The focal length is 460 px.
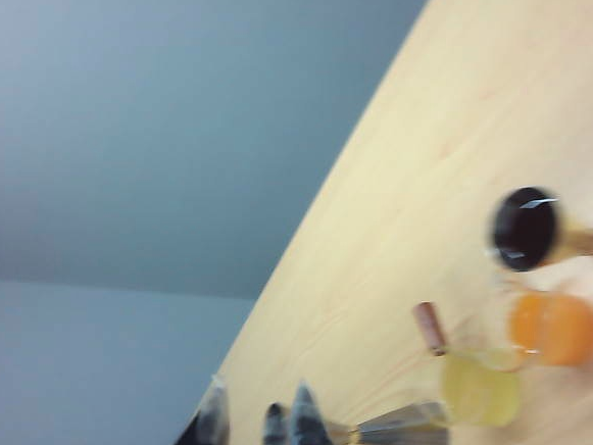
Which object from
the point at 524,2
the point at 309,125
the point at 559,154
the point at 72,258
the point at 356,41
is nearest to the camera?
the point at 559,154

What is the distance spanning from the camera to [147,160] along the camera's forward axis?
81.28 inches

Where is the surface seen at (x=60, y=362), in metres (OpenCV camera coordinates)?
(-1.213, 0.722, 2.436)

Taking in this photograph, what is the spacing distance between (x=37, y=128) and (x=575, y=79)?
1.967 meters

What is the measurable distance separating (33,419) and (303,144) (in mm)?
1799

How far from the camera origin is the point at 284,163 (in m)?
2.214

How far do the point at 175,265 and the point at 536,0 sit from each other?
8.043 feet

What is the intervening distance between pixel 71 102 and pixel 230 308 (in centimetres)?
170.7

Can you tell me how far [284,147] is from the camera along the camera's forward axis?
212.3 cm

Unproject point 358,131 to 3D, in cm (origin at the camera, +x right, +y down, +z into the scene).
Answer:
(9.2, -13.5, 68.1)

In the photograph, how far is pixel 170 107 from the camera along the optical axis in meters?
1.853

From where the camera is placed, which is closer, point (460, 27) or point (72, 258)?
point (460, 27)

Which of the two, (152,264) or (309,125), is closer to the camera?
(309,125)

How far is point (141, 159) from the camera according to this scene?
6.740ft

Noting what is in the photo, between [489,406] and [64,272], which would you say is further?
[64,272]

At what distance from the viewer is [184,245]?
252.1 cm

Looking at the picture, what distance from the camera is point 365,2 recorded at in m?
1.651

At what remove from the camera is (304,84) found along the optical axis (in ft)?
6.116

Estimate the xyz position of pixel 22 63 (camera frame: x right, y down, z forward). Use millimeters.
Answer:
(-954, -554, 1635)

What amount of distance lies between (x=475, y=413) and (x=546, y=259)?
0.630 feet

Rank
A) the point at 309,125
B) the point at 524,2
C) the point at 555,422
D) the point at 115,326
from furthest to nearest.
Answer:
the point at 115,326
the point at 309,125
the point at 524,2
the point at 555,422

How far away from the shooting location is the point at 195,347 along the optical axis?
2793 millimetres

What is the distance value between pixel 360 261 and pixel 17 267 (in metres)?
2.384
